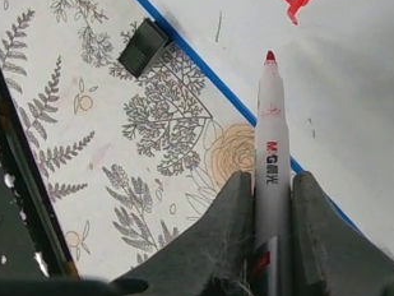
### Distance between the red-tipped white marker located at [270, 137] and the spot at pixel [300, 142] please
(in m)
The distance is about 0.088 meters.

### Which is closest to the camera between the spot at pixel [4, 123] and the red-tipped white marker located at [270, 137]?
The red-tipped white marker located at [270, 137] is nearer the lens.

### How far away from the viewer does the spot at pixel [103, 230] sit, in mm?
Around 303 millimeters.

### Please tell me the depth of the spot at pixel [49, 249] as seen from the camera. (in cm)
31.2 centimeters or so.

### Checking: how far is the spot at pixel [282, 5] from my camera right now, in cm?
About 19.4 centimeters from the camera.

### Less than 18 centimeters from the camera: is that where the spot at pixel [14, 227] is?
no

